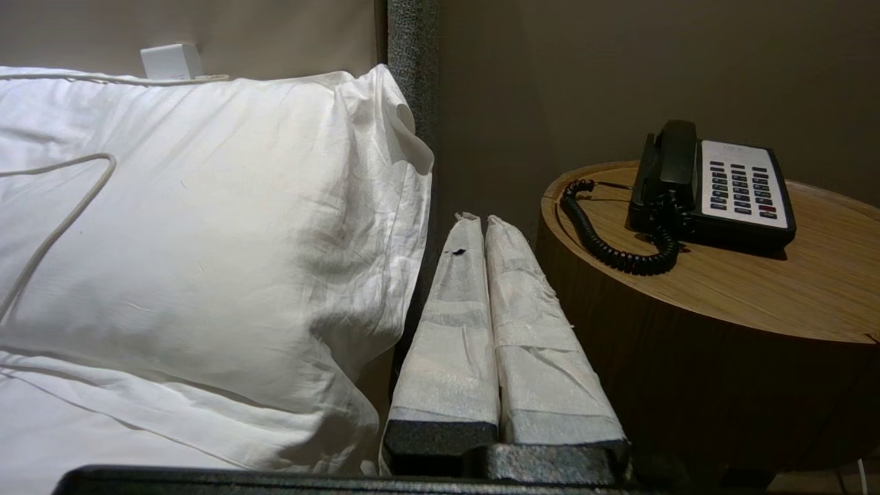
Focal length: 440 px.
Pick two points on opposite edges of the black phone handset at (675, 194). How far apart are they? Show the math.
True size ≈ 25.7 cm
Opposite edges: (567, 217), (781, 173)
Apparent size = √((781 − 567)² + (217 − 173)²) = 218 px
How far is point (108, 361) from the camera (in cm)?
29.7
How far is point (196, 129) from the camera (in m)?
0.42
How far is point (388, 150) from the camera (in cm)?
48.2
